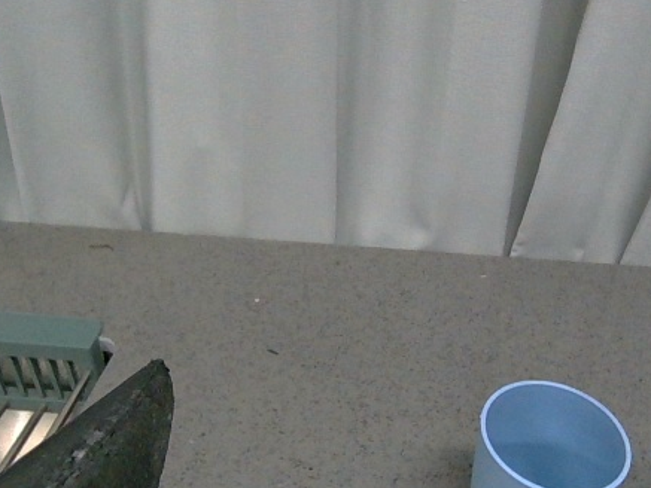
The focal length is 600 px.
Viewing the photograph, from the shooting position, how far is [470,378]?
0.48 m

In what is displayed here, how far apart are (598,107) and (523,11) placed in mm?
117

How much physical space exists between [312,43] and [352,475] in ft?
1.22

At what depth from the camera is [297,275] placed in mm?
605

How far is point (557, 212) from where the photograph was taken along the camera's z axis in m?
0.61

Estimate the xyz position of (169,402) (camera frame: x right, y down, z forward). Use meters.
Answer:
(-0.026, 0.026, 0.099)

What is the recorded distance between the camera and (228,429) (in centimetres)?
43.3

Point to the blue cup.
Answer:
(548, 481)

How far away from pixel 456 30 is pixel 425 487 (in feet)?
1.25

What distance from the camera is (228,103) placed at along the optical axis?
596mm

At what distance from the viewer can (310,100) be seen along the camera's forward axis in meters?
0.58

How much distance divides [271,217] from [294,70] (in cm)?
16.3

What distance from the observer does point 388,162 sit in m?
0.61

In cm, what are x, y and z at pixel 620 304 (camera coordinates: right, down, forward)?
(30.0, 6.1, 58.4)

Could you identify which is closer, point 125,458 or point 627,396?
point 125,458

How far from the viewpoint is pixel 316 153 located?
1.986 ft

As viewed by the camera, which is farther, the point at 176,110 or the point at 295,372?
the point at 176,110

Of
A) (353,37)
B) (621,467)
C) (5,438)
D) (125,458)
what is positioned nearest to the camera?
(125,458)
